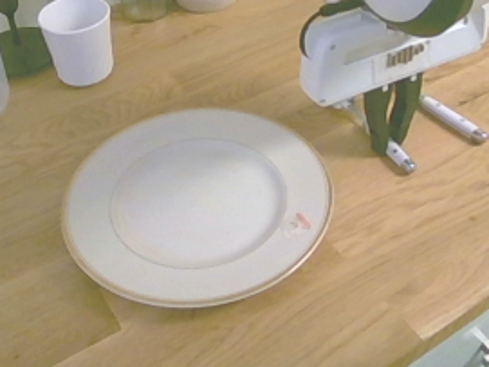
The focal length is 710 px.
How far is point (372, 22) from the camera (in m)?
0.631
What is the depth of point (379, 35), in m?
0.639
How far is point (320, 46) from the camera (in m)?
0.619
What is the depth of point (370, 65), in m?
0.654
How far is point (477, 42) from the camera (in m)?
0.703
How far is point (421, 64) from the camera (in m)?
0.683
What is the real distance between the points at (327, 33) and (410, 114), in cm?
16.1
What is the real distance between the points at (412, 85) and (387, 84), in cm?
3.3
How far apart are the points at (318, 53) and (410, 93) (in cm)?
13.7
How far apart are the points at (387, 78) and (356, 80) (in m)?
0.036
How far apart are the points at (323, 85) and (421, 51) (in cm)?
10.7
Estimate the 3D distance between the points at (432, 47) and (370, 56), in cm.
7.1
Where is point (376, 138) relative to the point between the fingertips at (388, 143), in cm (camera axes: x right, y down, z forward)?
-1.7, -0.8, -2.4
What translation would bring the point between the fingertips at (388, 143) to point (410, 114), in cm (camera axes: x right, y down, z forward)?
1.8, -3.2, -2.6
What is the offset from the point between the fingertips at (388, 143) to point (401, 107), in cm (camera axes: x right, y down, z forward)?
0.9, -3.9, -2.5
